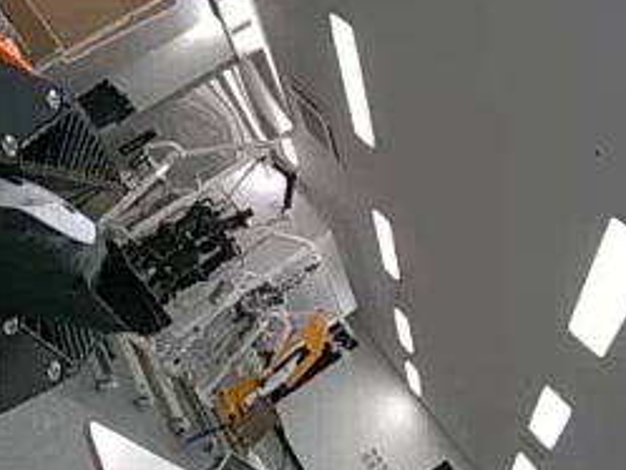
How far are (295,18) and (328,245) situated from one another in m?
3.406

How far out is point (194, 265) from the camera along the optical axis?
335.9 cm

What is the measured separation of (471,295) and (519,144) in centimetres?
212.2

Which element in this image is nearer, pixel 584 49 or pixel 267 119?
pixel 584 49

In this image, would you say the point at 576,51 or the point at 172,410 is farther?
the point at 172,410

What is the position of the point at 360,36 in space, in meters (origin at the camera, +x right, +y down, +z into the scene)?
(0.335, -1.423, 3.909)

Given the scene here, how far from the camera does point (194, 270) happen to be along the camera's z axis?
11.107 ft

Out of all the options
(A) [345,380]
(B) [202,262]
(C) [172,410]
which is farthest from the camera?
(A) [345,380]

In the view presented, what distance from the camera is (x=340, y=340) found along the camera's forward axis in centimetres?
847.0

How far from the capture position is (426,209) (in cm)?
466.0

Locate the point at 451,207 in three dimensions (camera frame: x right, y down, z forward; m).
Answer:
(1.050, -0.212, 4.222)

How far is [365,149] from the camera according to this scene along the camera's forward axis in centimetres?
507.1

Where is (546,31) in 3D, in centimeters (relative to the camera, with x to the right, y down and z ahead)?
(100.3, -87.8, 237.3)

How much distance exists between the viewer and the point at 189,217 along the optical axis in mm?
3235

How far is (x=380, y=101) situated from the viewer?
424.6 cm

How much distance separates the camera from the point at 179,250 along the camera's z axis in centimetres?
323.7

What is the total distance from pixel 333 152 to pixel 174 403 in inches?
120.49

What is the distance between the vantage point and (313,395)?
8699 mm

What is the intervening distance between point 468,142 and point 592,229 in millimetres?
934

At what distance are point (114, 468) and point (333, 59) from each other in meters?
4.077

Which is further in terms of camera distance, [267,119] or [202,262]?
[267,119]

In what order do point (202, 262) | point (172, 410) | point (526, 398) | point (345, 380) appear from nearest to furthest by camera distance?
point (202, 262) → point (172, 410) → point (526, 398) → point (345, 380)

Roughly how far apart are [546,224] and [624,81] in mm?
1202
